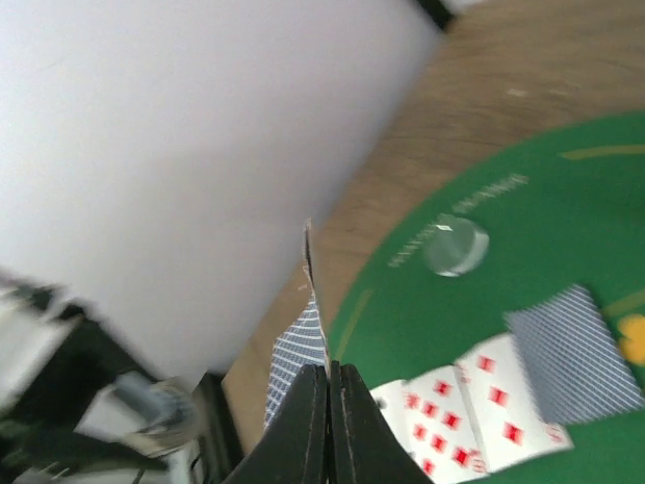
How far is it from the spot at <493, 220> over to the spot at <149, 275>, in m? About 0.500 m.
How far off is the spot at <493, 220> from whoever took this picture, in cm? About 38.4 cm.
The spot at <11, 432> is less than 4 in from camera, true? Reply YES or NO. NO.
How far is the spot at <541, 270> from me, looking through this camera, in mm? About 323 mm.
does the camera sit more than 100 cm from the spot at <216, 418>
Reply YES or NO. NO.
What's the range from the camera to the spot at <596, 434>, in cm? About 24.6 cm.
